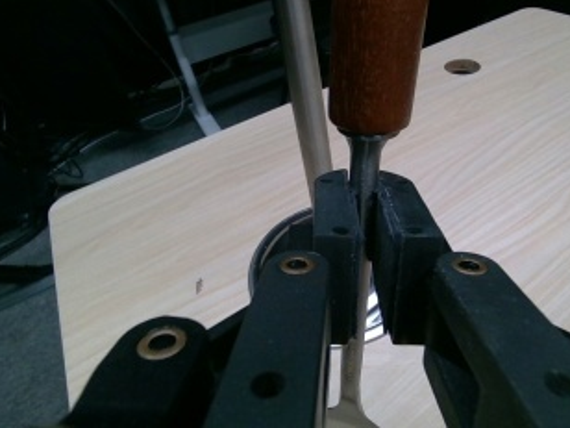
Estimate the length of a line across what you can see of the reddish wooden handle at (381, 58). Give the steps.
Real span ≈ 1.9 cm
Opposite edges: (332, 57), (417, 60)
Apparent span = √((417 - 332)² + (60 - 57)²) = 85 px
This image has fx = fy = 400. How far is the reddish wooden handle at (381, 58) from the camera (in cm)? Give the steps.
Depth = focal length · real span / apparent span = 400 · 1.9 / 85 = 8.9 cm
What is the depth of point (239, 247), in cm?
36.2
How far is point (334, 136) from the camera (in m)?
0.471
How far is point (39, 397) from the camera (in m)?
0.870
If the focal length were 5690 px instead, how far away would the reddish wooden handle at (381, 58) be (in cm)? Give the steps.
Depth = focal length · real span / apparent span = 5690 · 1.9 / 85 = 127.2 cm
